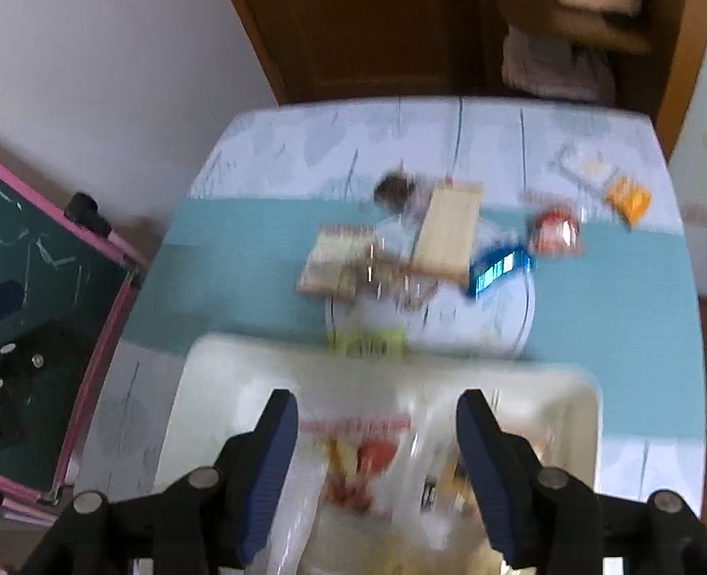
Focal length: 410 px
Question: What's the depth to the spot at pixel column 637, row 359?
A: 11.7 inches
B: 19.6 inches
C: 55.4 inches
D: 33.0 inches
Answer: A

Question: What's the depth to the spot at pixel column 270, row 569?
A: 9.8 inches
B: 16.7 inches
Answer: A

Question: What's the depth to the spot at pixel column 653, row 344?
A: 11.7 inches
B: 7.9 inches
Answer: A

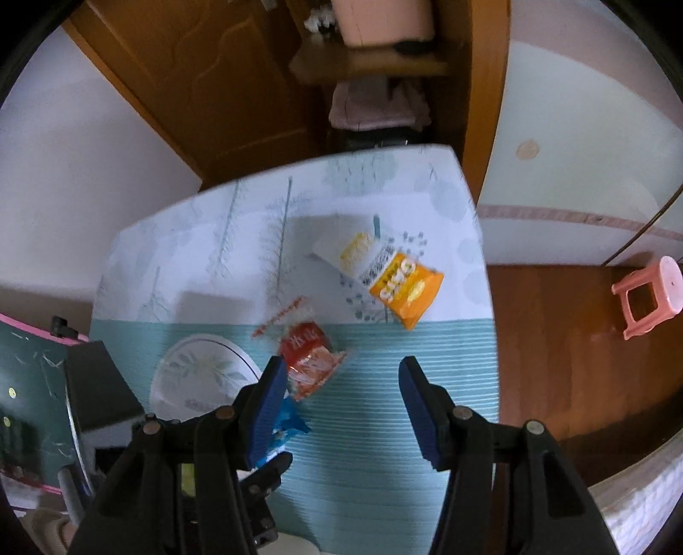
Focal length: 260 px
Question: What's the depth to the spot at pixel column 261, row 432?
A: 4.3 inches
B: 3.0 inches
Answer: B

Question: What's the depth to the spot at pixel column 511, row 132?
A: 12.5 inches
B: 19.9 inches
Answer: A

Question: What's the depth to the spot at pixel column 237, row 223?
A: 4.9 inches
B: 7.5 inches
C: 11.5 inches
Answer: C

